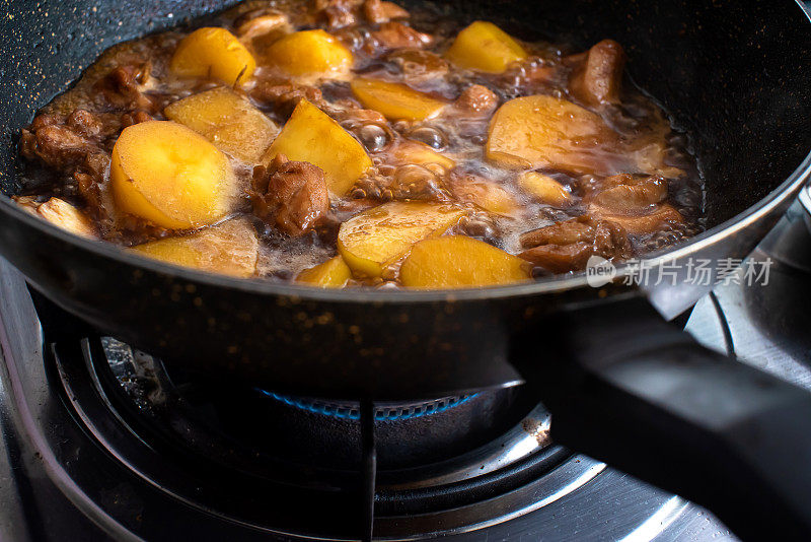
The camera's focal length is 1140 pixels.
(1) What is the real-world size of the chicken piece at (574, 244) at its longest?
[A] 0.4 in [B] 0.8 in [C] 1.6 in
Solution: C
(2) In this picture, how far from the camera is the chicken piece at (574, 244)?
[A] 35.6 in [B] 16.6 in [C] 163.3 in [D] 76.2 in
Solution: B
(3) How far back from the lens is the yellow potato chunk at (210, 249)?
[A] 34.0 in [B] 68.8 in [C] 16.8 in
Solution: C
